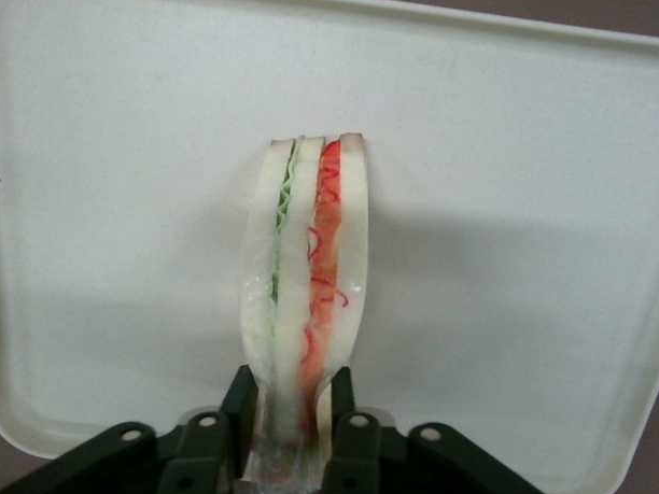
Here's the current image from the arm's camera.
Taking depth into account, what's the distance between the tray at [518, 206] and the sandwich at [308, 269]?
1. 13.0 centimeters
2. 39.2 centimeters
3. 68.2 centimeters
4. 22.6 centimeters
1
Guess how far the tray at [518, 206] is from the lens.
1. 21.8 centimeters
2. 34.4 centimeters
1
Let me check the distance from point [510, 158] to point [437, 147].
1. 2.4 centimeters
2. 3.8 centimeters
2
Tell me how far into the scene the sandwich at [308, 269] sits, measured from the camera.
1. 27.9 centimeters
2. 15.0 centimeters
2
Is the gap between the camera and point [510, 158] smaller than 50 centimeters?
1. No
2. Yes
2
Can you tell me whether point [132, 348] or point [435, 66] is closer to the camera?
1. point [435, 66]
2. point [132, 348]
1
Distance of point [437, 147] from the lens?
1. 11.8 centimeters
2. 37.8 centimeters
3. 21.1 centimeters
3
